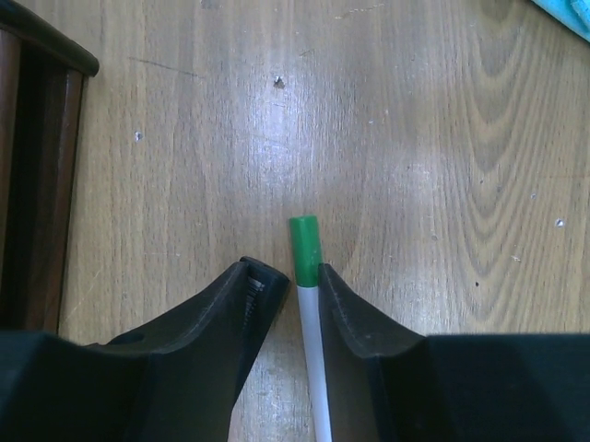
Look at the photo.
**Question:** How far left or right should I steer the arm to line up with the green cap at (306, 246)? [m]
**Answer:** 0.010 meters to the right

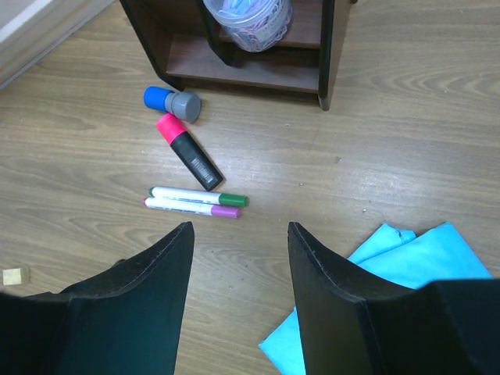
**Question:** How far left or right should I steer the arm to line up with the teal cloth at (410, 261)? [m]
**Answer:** 0.150 meters to the right

